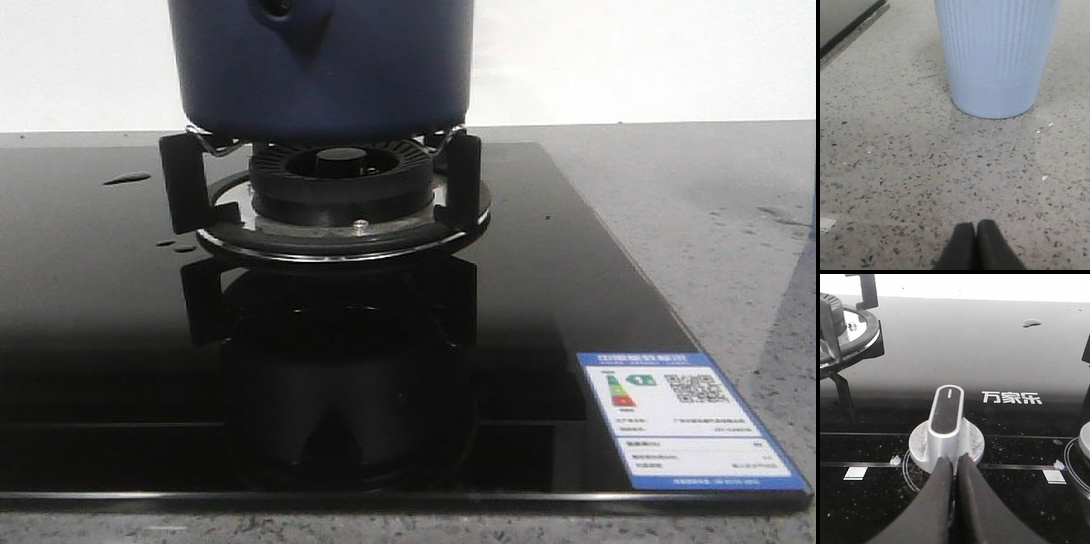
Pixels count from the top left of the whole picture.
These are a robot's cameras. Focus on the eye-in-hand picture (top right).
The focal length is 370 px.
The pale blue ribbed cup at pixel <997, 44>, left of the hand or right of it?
To line up with the pale blue ribbed cup at pixel <997, 44>, the gripper must shift right.
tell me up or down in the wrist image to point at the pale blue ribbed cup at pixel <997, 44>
To point straight at the pale blue ribbed cup at pixel <997, 44>, the robot's hand shifts in its camera picture up.
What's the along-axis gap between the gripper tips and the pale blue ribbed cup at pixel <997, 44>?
The gripper's remaining advance to be level with the pale blue ribbed cup at pixel <997, 44> is 3.9 inches.
